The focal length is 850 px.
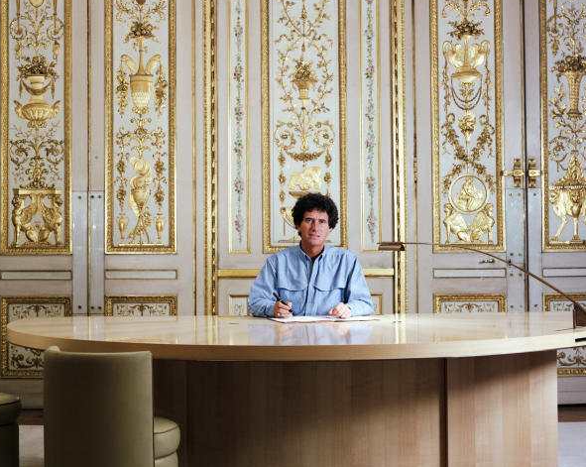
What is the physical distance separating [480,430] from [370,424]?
1.58ft

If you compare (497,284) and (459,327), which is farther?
(497,284)

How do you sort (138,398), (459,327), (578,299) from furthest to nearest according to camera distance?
(578,299), (459,327), (138,398)

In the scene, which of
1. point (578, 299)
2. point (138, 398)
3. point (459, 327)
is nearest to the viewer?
point (138, 398)

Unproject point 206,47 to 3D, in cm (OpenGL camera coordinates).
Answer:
(-60, 130, -595)

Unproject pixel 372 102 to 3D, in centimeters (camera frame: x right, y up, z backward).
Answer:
(55, 92, -597)

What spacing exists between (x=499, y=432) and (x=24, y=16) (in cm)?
432

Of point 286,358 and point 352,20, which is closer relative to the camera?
point 286,358

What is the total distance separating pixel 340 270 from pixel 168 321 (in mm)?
959

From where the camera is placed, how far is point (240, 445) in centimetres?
353

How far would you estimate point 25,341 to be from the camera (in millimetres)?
3516

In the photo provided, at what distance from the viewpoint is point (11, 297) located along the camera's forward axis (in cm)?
591

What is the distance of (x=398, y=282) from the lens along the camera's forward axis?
5929mm

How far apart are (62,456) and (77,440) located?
0.08 metres

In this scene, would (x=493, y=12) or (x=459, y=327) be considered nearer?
(x=459, y=327)

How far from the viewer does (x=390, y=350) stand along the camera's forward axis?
299 centimetres

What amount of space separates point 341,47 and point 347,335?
318 centimetres

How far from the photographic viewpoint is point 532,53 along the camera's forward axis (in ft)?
19.6

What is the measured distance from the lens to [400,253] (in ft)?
19.4

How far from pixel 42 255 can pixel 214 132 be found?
148cm

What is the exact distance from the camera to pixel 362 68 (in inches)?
235

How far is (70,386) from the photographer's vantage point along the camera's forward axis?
9.23 ft

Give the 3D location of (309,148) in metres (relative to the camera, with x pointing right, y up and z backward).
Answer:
(0.12, 0.60, -5.95)
